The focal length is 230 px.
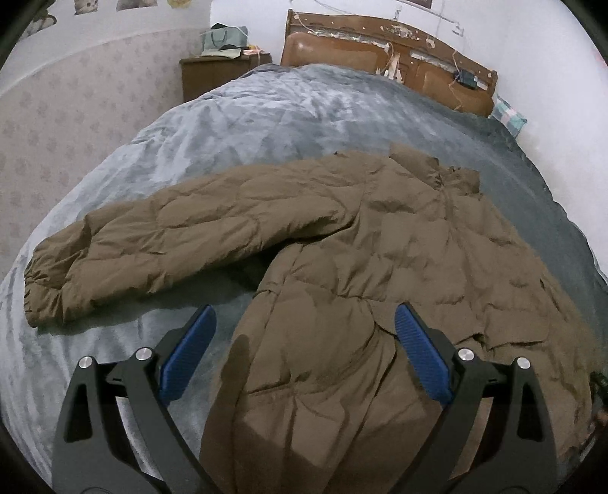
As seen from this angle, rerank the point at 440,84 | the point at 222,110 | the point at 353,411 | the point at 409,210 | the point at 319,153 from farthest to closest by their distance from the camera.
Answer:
the point at 440,84 > the point at 222,110 > the point at 319,153 > the point at 409,210 > the point at 353,411

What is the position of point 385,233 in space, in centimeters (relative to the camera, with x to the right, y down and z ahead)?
(10.2, -1.2, 28.2)

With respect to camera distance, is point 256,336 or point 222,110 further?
point 222,110

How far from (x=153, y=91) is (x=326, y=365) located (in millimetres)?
1919

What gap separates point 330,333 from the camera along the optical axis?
16.9 cm

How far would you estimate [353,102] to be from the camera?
0.83 m

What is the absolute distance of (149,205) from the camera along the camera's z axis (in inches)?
9.04

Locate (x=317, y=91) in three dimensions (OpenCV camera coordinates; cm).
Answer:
(6.1, -66.0, 86.8)

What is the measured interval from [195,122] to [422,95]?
1473 millimetres

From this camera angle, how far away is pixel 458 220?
0.33m

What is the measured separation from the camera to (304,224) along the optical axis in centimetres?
23.9

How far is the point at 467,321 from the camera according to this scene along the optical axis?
0.683 feet

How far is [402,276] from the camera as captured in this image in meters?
0.24

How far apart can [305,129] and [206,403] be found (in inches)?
21.91

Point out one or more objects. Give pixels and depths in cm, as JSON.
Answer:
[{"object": "grey bed cover", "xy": [266, 110], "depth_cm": 57.2}]

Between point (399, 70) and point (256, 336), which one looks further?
point (399, 70)

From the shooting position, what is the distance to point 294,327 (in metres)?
0.17

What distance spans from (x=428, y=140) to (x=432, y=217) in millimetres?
532
